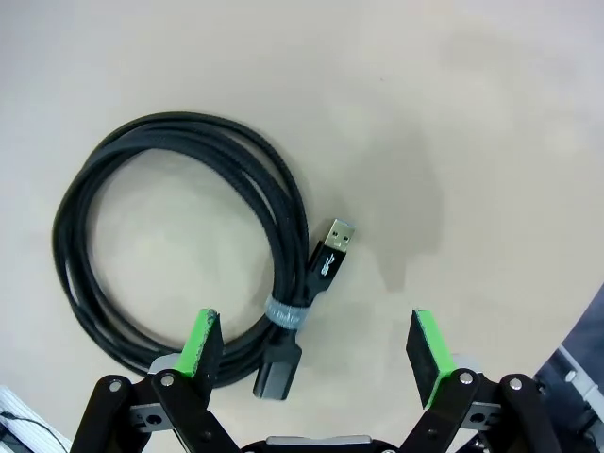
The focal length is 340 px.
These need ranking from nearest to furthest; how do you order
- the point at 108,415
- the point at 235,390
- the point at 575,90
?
the point at 108,415 < the point at 575,90 < the point at 235,390

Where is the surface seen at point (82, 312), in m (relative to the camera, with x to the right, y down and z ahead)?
(-0.138, 0.049, 0.178)

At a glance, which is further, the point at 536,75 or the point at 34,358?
the point at 34,358

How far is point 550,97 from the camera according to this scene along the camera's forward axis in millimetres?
134

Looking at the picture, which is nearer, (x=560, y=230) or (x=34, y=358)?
(x=560, y=230)

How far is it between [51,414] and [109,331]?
0.569ft

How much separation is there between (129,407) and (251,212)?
10.2 cm

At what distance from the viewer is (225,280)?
0.561ft

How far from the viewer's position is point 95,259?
0.175m

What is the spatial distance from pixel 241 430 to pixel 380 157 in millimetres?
191

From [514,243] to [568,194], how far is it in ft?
0.145

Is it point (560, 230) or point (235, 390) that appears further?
point (235, 390)

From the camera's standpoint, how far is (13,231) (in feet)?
0.578

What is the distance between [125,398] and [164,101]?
0.132 m

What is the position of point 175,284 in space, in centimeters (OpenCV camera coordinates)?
(-6.9, 2.8, 17.4)

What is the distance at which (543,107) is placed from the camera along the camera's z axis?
0.445 ft

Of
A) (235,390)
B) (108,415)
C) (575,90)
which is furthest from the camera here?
(235,390)

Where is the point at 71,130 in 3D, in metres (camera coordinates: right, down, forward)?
(-0.132, -0.058, 0.156)

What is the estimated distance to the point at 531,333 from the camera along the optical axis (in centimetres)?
16.8

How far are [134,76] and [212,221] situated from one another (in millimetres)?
87

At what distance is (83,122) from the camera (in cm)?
15.4

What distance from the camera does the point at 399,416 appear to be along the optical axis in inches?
7.43

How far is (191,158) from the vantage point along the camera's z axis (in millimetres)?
156
